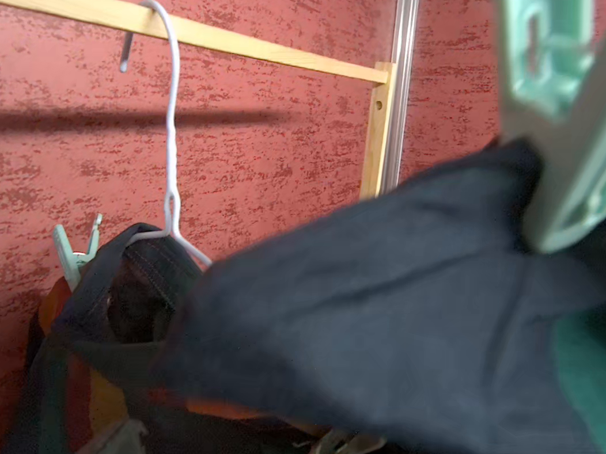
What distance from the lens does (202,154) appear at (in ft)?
1.55

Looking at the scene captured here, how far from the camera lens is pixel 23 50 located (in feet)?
1.04

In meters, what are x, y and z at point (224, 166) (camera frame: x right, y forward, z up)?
(-0.098, 0.502, 0.074)

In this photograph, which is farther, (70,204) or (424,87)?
(424,87)

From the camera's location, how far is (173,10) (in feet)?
1.32

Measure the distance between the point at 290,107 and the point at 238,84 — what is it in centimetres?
10.6

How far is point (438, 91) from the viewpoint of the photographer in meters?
0.79

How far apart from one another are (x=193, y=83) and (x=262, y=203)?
19.0 cm

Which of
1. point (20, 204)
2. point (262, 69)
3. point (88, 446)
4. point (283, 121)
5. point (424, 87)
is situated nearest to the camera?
point (88, 446)

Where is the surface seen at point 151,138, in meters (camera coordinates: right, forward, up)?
(-0.158, 0.417, 0.087)

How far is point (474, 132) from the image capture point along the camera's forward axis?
765 millimetres

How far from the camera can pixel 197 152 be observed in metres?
0.47

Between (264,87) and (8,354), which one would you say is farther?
(264,87)

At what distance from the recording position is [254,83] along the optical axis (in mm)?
510

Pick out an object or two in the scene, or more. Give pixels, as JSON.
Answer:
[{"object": "mint pin", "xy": [67, 257]}]

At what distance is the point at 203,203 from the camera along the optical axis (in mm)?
489

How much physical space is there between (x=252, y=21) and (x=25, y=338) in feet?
1.32
